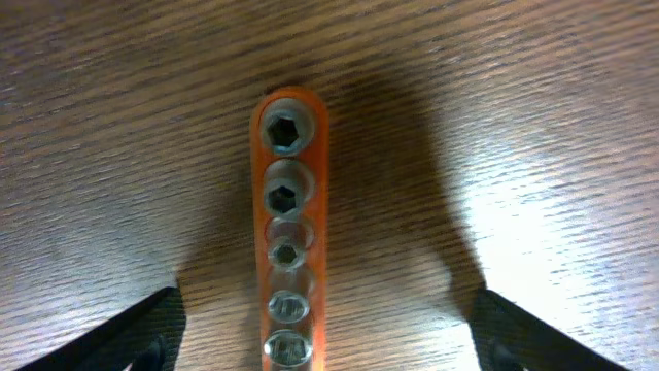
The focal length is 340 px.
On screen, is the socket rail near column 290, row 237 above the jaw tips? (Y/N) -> Y
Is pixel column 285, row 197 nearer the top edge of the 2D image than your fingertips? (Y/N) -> Y
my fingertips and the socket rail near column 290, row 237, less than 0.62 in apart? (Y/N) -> N
